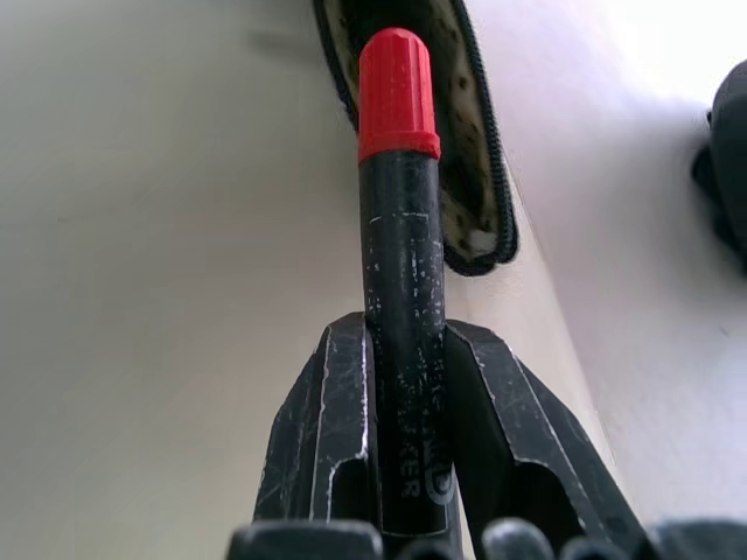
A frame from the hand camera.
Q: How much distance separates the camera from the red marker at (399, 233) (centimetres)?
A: 8.9cm
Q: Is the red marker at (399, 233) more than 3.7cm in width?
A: no
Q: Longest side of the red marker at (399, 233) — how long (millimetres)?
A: 99mm
